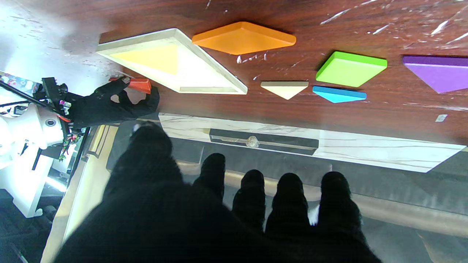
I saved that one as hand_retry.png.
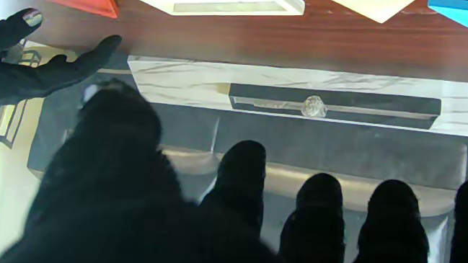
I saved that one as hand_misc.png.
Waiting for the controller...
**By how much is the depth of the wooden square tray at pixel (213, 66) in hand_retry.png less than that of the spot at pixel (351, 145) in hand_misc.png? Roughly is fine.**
380 mm

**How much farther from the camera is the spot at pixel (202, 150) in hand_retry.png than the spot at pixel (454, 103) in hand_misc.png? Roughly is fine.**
215 mm

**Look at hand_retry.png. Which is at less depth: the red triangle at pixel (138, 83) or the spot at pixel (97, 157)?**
The red triangle at pixel (138, 83)

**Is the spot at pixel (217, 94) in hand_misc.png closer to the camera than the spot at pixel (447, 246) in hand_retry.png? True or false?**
False

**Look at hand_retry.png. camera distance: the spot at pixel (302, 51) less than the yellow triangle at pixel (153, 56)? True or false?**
True

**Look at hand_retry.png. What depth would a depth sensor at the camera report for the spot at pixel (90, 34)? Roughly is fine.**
About 237 mm

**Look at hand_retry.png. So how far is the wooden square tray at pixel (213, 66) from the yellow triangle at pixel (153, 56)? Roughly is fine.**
About 74 mm

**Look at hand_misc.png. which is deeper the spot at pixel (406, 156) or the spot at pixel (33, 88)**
The spot at pixel (406, 156)

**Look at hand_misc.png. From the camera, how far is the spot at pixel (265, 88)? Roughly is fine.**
About 687 mm

